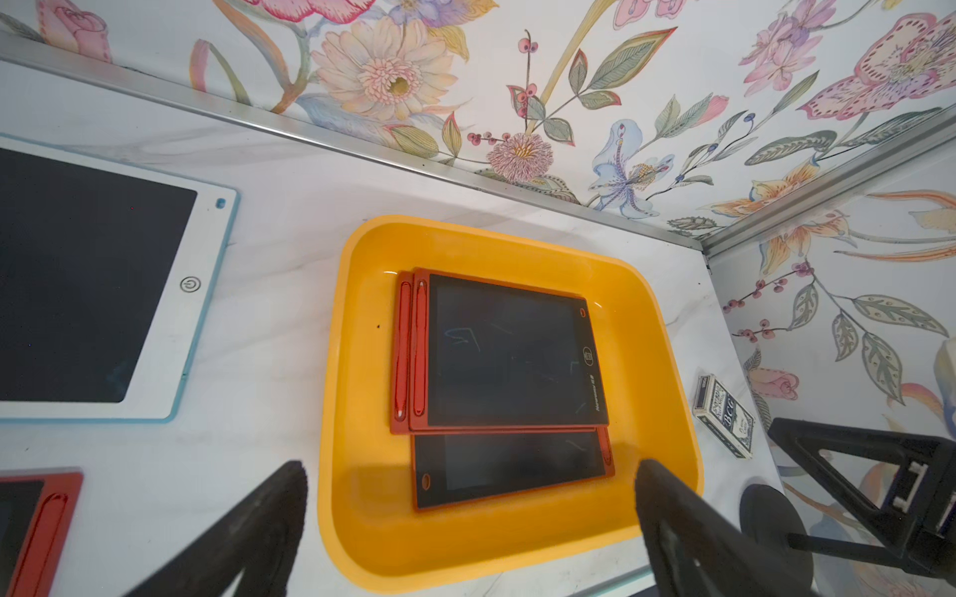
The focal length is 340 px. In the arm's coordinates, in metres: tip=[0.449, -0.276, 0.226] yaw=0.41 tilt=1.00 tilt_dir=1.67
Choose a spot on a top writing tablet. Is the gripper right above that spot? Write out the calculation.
Top writing tablet: pixel (509, 351)
Going straight down, the gripper lands at: (362, 472)
Gap right in the picture ~ 0.129 m
Gap up in the picture ~ 0.103 m
Picture right, in the arm's axes = (cos(yaw), sin(yaw)) = (cos(0.41), sin(0.41)) = (0.917, 0.399)
Picture up, in the arm's axes = (-sin(yaw), cos(yaw)) = (-0.399, 0.917)
Move = gap right * picture right + gap up * picture up = 0.129 * (0.917, 0.399) + 0.103 * (-0.399, 0.917) = (0.077, 0.146) m
New position = tip + move = (0.449, -0.276) + (0.077, 0.146) = (0.526, -0.130) m
Length of the move = sqrt(0.077**2 + 0.146**2) = 0.165 m
Lined up (within 0.02 m)? 0.165 >= 0.02, so no
